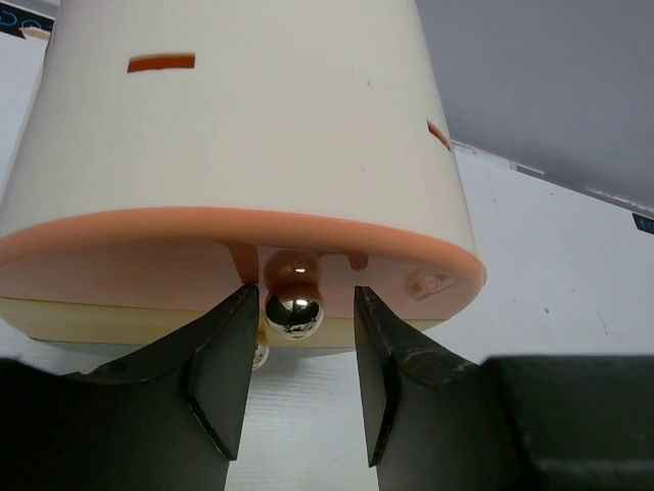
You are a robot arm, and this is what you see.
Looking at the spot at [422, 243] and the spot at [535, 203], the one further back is the spot at [535, 203].
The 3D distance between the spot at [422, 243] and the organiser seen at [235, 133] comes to 6.9 centimeters.
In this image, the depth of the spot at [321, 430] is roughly 34.7 centimeters.
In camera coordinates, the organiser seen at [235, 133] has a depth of 11.9 centimeters.
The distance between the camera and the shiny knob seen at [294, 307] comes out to 13.7 centimeters.
